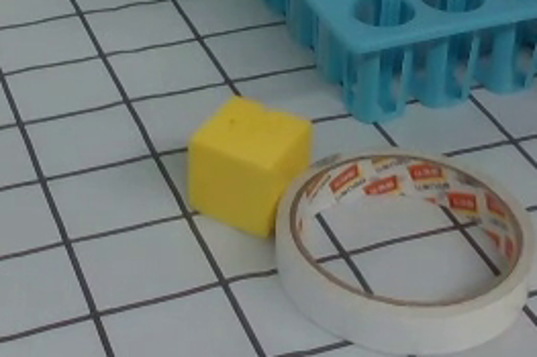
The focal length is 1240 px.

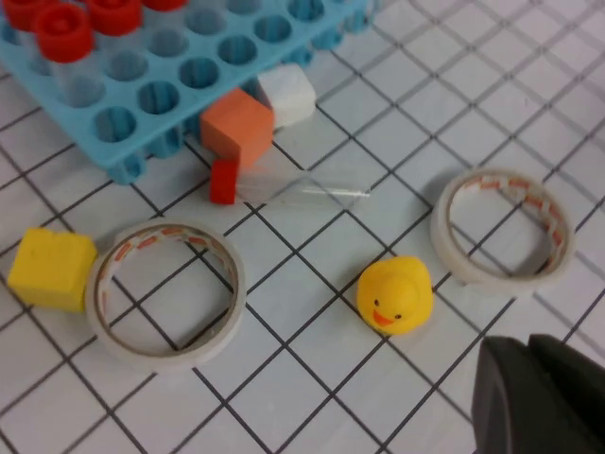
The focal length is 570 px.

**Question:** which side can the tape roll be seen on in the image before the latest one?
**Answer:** right

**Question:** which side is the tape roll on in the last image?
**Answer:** left

